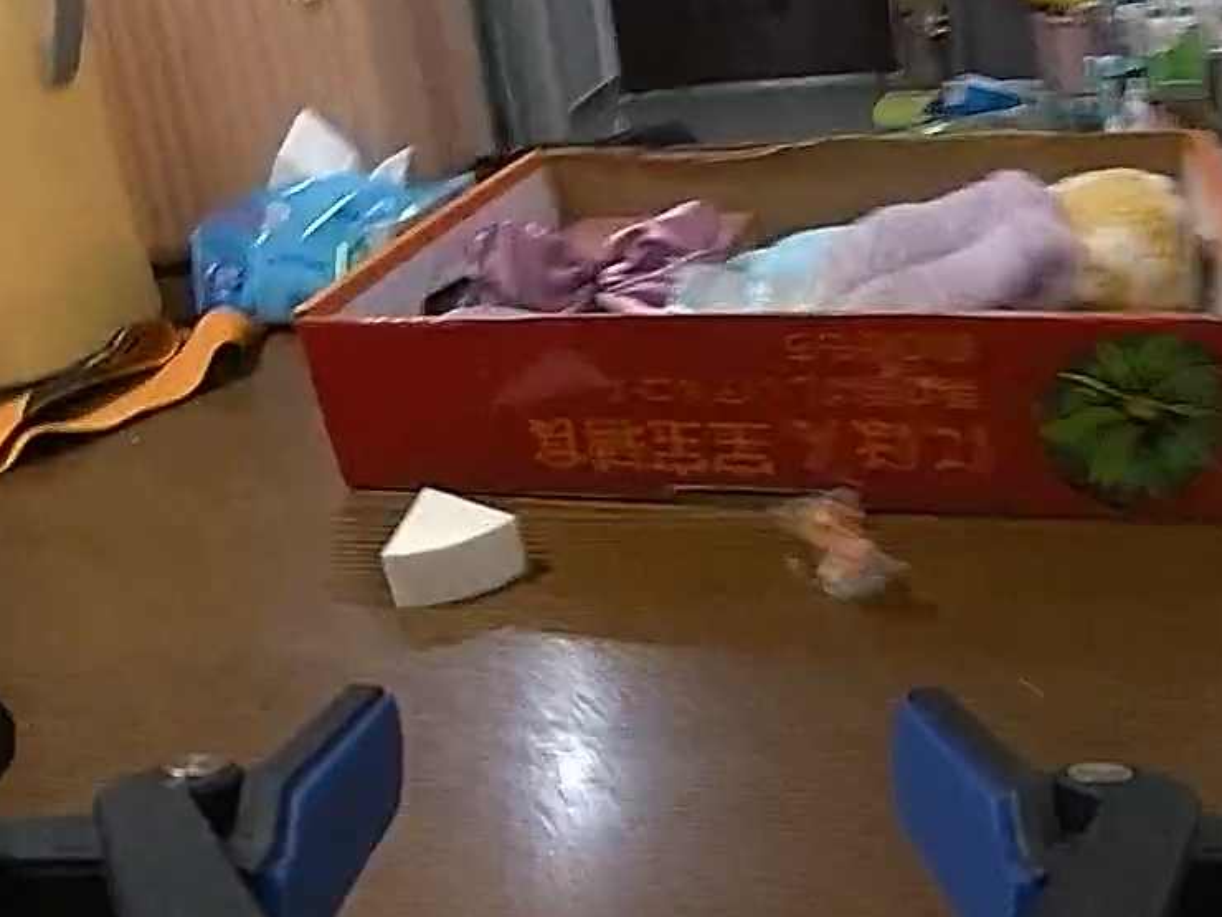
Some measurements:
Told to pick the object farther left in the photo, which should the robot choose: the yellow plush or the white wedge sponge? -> the white wedge sponge
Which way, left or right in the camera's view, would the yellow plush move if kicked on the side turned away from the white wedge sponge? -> left
